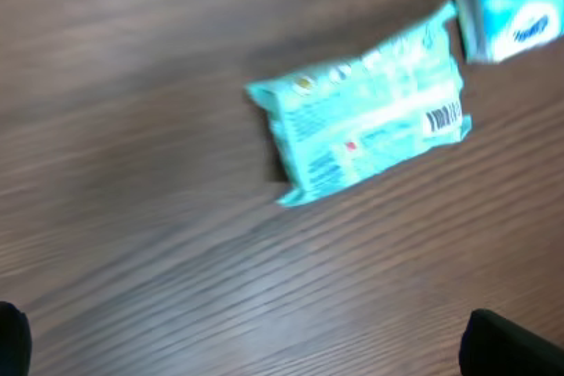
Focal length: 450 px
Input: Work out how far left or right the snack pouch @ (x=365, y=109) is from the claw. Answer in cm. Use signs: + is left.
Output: -6.7
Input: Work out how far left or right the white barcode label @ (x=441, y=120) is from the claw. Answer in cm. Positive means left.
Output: -11.4
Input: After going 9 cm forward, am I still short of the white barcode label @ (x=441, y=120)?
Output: Yes
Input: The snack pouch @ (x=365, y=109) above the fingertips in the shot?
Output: Yes
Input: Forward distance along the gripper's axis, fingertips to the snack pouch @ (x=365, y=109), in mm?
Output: 161
